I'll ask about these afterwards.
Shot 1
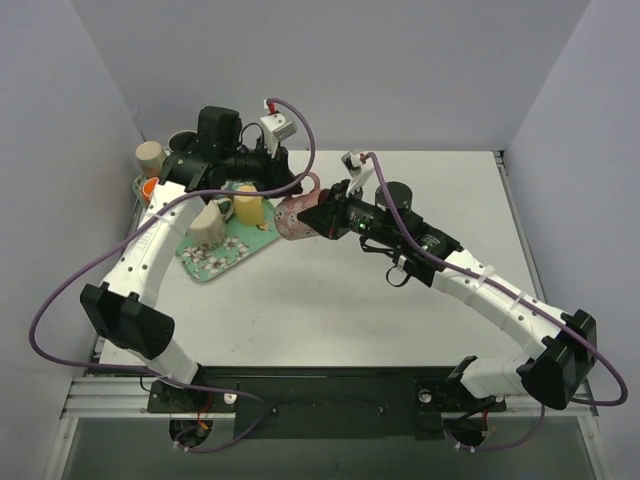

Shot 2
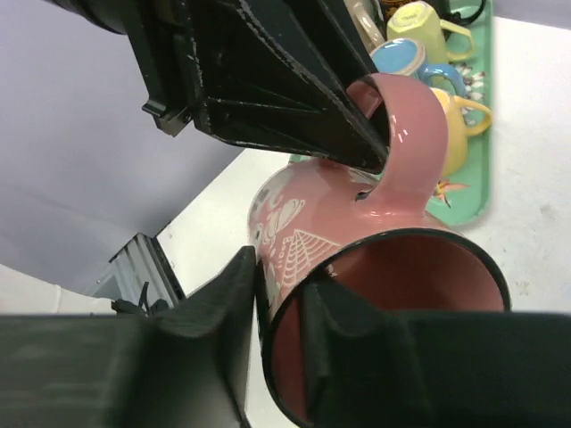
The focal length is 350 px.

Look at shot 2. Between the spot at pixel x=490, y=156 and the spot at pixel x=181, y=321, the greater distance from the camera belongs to the spot at pixel x=490, y=156.
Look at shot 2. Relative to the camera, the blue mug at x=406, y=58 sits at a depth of 0.453m.
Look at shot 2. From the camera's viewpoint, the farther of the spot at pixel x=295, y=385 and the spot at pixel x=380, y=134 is the spot at pixel x=380, y=134.
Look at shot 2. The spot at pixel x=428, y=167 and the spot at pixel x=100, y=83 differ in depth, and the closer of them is the spot at pixel x=428, y=167.
